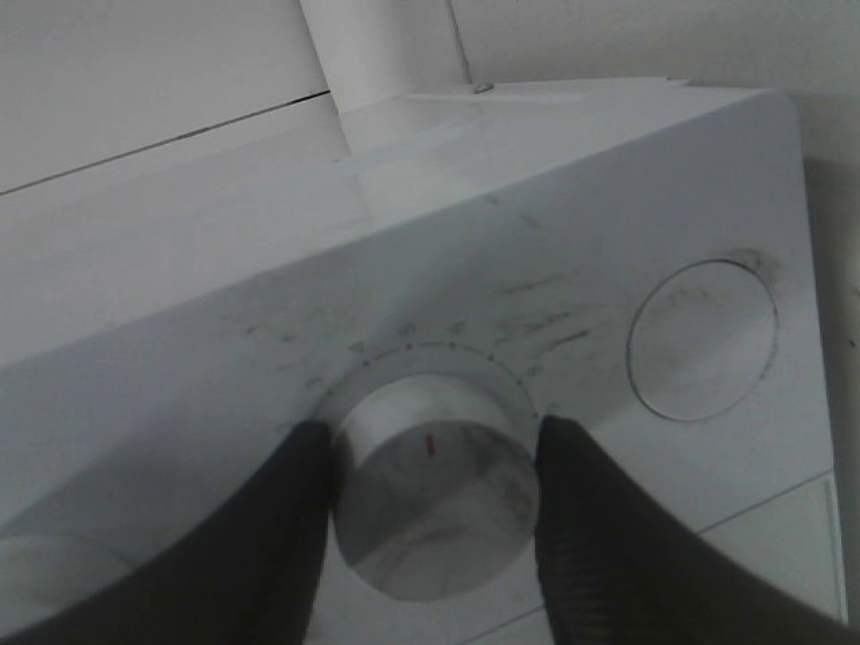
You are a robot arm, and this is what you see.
teleop here, will the round button @ (703, 335) fit between the pads at 3.4 inches open? (Y/N)
Answer: Y
